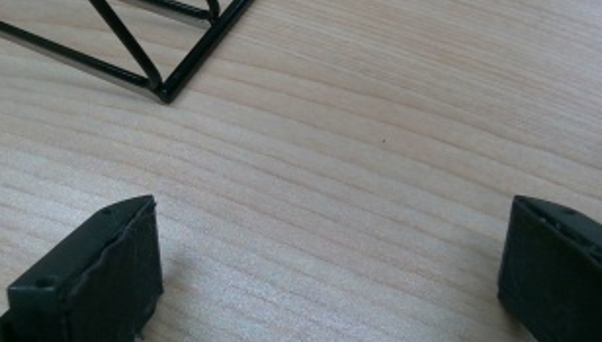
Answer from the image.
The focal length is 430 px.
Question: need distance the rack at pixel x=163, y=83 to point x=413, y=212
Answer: 0.081 m.

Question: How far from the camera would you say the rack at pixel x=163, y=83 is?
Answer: 0.127 m.

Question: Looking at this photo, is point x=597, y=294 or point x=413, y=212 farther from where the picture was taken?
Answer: Point x=413, y=212.

